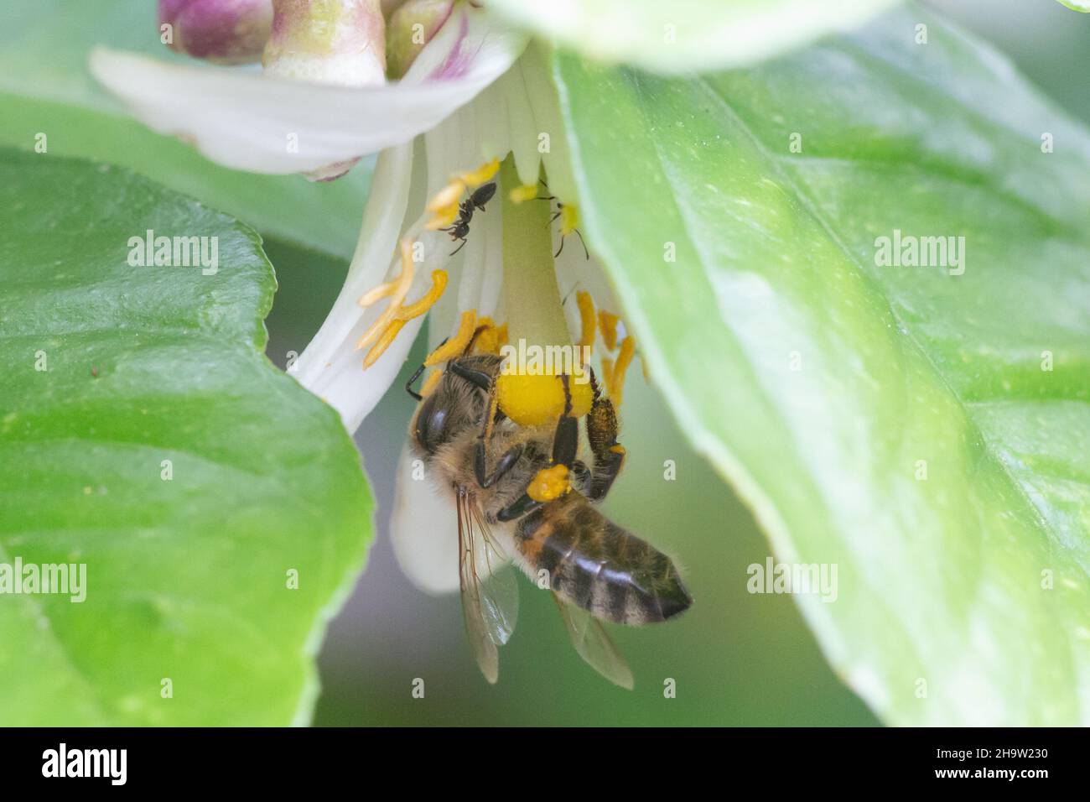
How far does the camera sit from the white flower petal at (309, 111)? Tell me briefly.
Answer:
Around 6.0cm.
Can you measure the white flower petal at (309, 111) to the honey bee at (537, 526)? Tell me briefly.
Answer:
I get 2.8cm.
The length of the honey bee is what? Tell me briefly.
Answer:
1.6cm end to end.
